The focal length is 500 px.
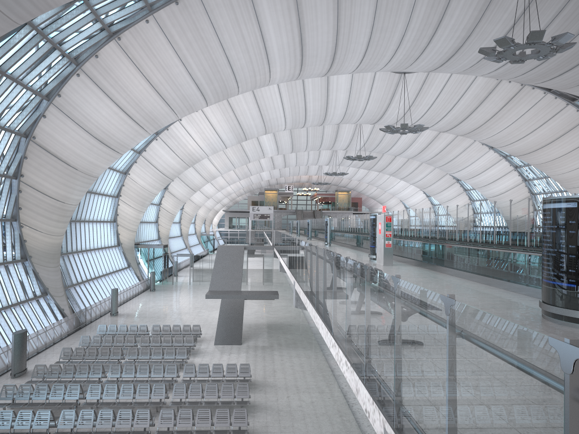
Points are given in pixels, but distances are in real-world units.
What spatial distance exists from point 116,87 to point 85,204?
14494 millimetres

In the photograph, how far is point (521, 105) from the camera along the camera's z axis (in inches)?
1761

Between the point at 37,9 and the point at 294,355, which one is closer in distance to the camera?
the point at 37,9

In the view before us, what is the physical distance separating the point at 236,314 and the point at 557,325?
2360cm

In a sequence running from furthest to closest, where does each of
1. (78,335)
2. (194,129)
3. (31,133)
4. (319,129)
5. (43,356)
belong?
1. (319,129)
2. (194,129)
3. (78,335)
4. (31,133)
5. (43,356)

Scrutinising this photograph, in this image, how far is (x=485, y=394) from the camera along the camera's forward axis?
6.82ft

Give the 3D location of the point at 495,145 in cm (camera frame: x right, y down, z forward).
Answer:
(2153, -747, 5238)

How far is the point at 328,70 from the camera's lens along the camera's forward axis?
32.2 meters

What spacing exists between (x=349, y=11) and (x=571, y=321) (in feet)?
73.8

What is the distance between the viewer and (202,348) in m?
25.6

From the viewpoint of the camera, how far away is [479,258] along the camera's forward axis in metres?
12.9

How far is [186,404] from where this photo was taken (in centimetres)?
1657

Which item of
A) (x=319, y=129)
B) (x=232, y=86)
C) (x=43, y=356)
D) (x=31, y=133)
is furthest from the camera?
(x=319, y=129)

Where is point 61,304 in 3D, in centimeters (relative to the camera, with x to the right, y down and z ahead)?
(-1358, 520, 2984)

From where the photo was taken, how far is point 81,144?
90.2 ft

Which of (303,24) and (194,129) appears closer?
(303,24)

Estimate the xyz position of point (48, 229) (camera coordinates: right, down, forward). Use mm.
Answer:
(-13961, 736, 29028)

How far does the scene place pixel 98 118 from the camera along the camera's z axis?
26906 millimetres

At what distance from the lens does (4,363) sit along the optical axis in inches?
839

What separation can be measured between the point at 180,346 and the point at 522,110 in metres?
37.0

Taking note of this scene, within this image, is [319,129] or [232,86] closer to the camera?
[232,86]

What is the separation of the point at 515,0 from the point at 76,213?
30714 mm

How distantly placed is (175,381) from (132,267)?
3049 cm
